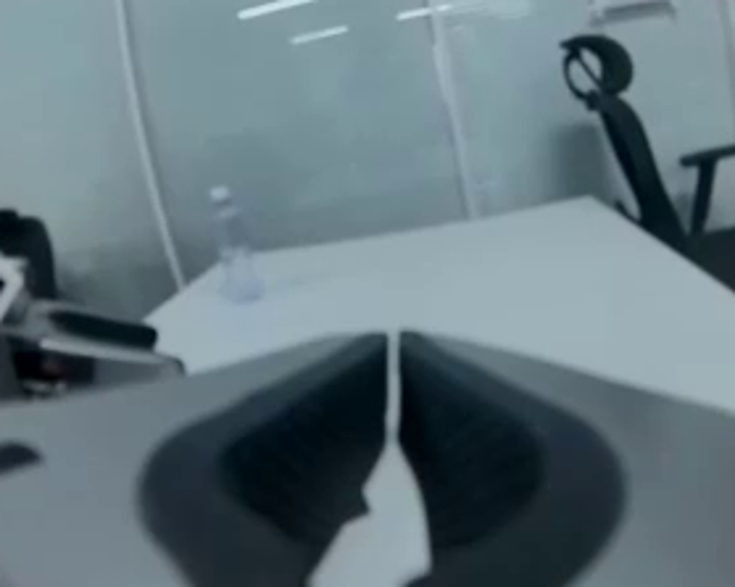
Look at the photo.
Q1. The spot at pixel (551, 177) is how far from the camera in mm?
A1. 1155 mm

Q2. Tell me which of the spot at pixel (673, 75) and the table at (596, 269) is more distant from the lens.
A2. the spot at pixel (673, 75)

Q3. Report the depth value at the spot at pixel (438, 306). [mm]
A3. 641 mm

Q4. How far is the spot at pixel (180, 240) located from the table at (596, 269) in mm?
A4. 1340 mm

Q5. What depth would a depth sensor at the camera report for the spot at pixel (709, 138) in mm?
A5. 1028 mm

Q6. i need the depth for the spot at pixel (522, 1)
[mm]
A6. 907 mm

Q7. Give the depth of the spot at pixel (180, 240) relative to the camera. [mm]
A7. 1407 mm

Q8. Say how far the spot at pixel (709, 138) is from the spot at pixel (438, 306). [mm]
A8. 1249 mm

